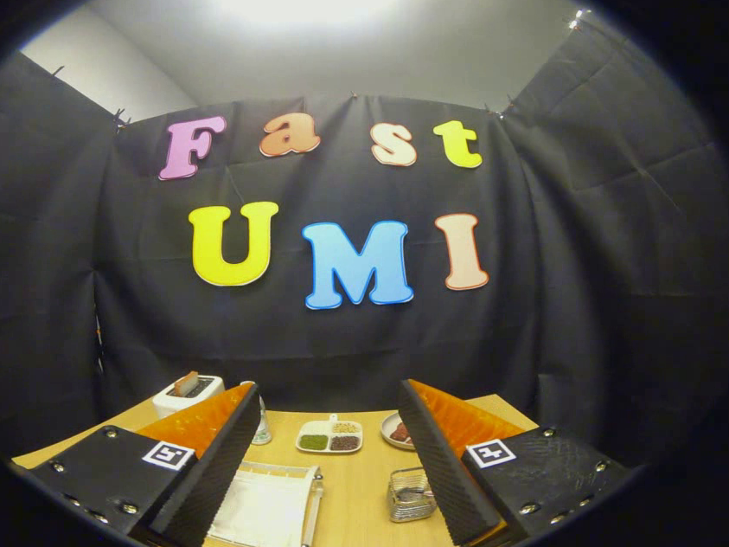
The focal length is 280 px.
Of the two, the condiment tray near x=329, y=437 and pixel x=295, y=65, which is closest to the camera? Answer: The condiment tray near x=329, y=437.
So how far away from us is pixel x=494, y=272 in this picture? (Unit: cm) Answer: 98.2 cm.
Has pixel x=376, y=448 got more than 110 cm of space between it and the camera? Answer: No.
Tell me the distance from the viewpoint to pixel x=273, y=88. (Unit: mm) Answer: 1731 mm.
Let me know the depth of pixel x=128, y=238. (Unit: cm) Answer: 76.5 cm.
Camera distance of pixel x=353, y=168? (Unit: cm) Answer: 94.7 cm.
